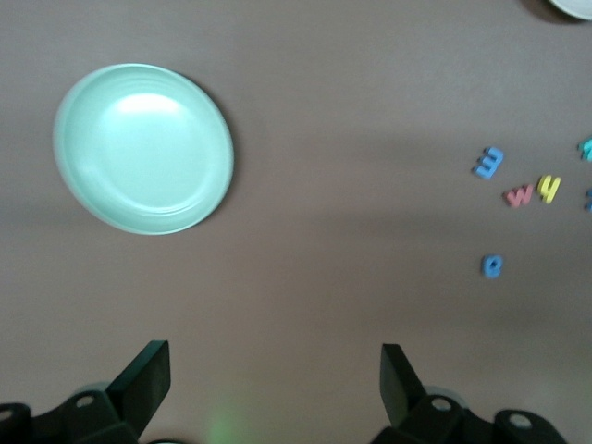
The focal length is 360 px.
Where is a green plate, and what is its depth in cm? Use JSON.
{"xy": [142, 143], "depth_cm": 43.7}
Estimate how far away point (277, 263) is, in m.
0.506
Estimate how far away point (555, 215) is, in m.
0.514
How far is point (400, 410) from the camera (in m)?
0.120
